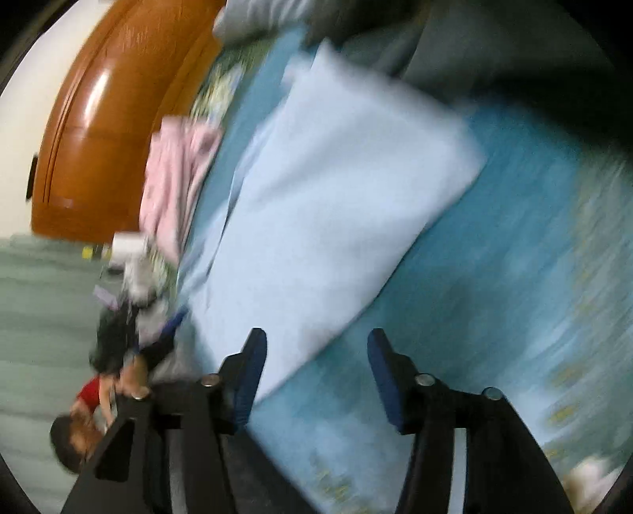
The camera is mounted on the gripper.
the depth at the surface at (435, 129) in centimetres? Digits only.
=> 13.1
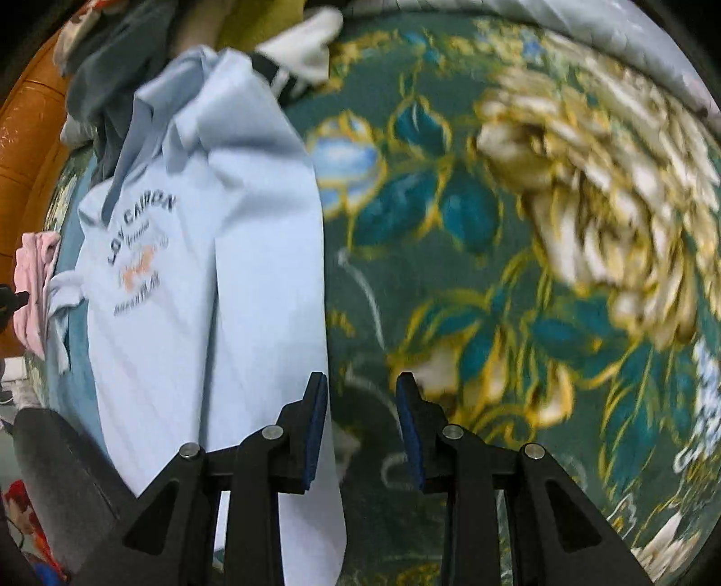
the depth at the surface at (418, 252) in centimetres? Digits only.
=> 14.2
